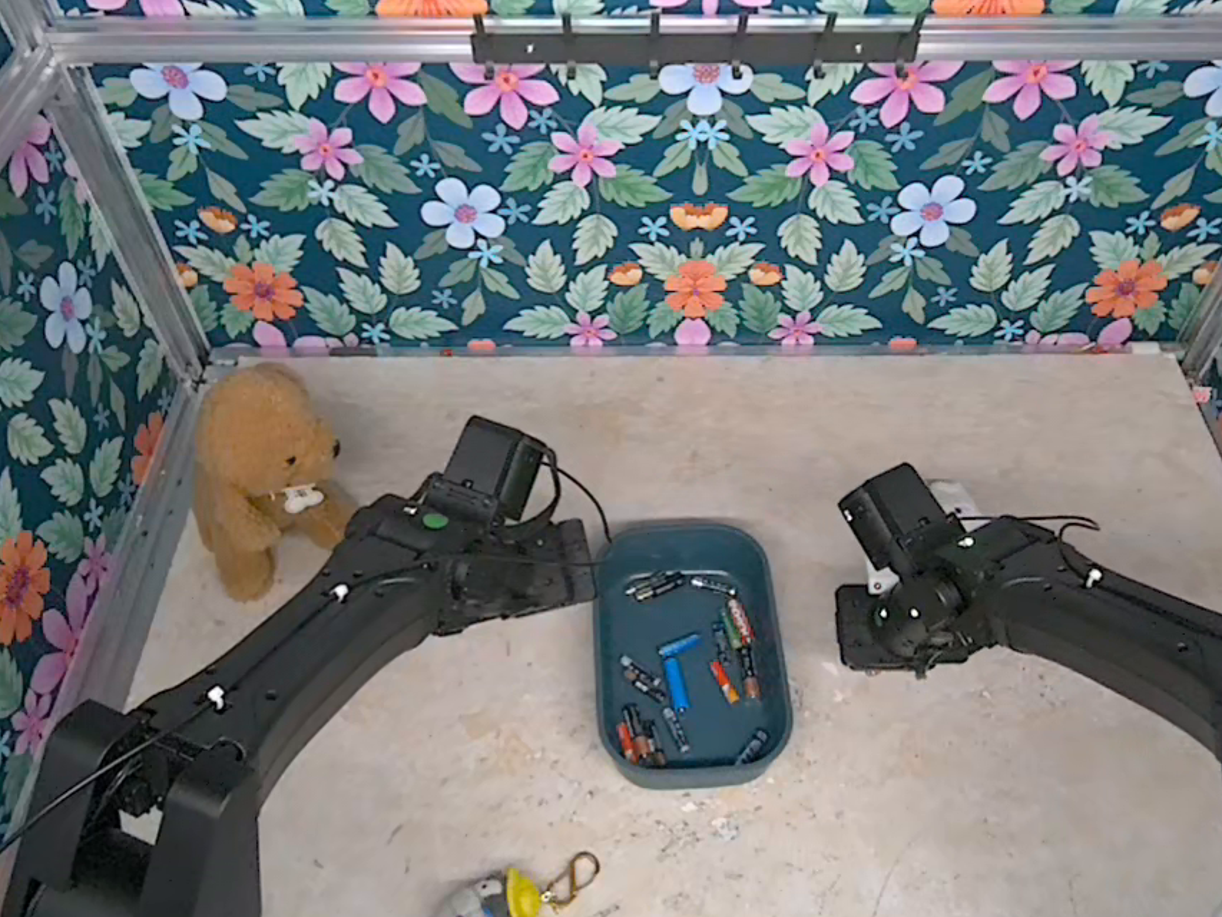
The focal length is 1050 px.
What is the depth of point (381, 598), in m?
0.576
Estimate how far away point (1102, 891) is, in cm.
85.1
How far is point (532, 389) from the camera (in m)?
1.207
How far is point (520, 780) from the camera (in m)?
0.910
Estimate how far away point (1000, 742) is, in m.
0.930
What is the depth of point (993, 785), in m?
0.914
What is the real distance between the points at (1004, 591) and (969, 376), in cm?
63.0
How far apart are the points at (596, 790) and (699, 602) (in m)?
0.204
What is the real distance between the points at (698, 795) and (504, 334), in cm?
59.4
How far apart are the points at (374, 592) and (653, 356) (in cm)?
72.6
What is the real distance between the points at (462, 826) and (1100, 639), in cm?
55.1
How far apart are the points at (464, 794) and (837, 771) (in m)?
0.324
